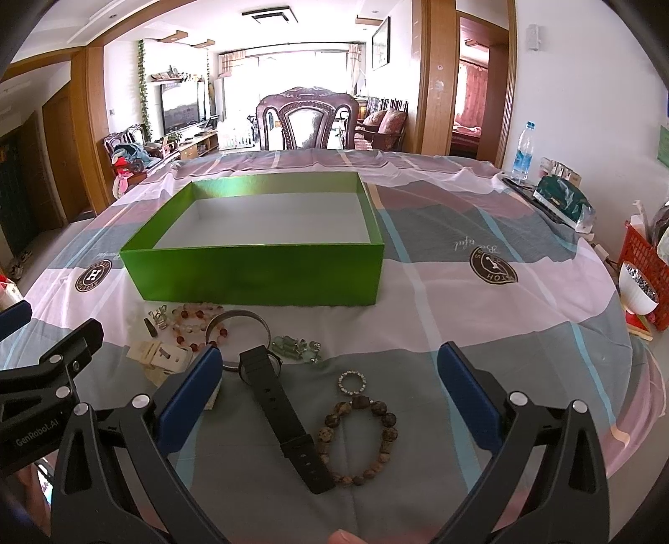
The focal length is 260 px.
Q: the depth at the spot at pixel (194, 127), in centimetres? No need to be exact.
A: 372 centimetres
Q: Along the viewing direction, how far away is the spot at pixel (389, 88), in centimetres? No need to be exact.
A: 284 centimetres
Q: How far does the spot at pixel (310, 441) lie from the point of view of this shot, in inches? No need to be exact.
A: 5 inches
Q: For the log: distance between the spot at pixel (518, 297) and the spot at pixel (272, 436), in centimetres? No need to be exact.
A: 31 centimetres
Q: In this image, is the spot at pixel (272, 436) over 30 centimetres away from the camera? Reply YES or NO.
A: NO
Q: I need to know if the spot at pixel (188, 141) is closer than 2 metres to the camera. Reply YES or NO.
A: NO
